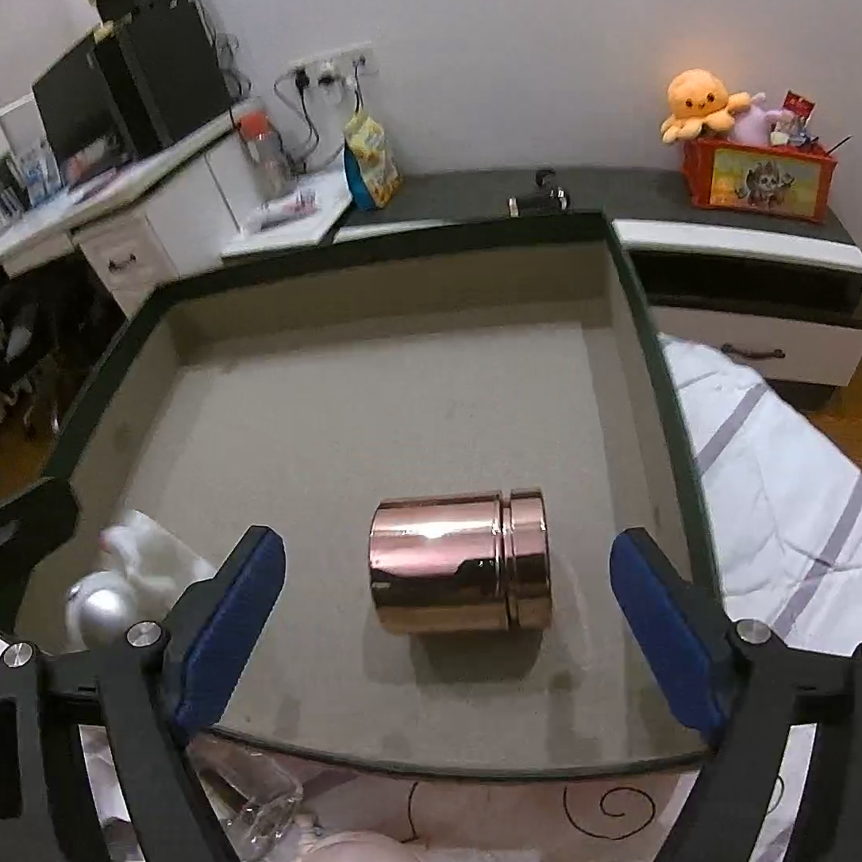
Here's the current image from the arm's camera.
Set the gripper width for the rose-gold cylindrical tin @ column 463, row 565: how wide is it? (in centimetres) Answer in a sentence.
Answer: Measured across, the rose-gold cylindrical tin @ column 463, row 565 comes to 4.9 cm.
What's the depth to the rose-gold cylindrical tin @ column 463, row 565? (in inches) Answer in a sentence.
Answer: Relative to the camera, the rose-gold cylindrical tin @ column 463, row 565 sits at a depth of 5.0 in.
